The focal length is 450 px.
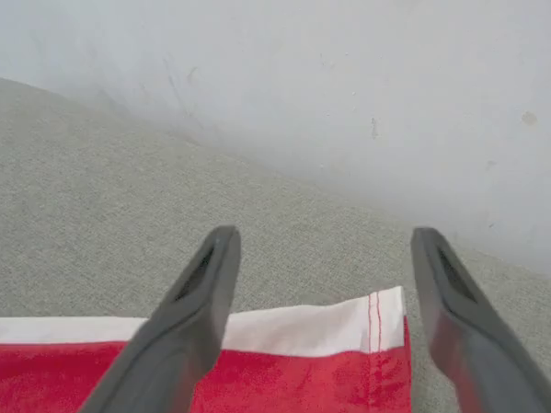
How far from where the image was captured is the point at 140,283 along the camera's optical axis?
0.876 feet

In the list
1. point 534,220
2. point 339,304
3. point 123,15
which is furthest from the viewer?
point 123,15

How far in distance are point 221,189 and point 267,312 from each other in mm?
132

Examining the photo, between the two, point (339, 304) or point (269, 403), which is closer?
point (269, 403)

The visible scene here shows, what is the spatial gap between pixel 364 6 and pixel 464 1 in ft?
0.25

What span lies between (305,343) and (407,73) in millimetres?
222

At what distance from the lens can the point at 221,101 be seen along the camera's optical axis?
48.6 cm

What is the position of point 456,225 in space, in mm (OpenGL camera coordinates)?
(165, -18, -399)

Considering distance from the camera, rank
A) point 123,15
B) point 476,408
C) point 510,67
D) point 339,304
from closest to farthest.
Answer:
point 476,408, point 339,304, point 510,67, point 123,15

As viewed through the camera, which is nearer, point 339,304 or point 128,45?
point 339,304

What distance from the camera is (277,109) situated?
0.45m

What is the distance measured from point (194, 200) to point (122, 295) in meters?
0.10

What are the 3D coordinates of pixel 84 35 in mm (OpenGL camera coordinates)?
(-227, 205, -558)

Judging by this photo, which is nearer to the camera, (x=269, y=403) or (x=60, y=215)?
(x=269, y=403)

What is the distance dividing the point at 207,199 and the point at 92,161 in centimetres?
11.2

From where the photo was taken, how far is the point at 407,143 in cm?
37.9

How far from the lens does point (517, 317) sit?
0.25 m

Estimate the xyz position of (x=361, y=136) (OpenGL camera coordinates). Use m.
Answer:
(0.078, 0.063, -0.404)

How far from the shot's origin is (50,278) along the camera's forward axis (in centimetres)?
27.2

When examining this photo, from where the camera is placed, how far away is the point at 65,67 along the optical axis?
622 mm

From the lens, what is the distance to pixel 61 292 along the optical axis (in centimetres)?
26.3

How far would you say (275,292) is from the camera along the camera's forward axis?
0.26 metres
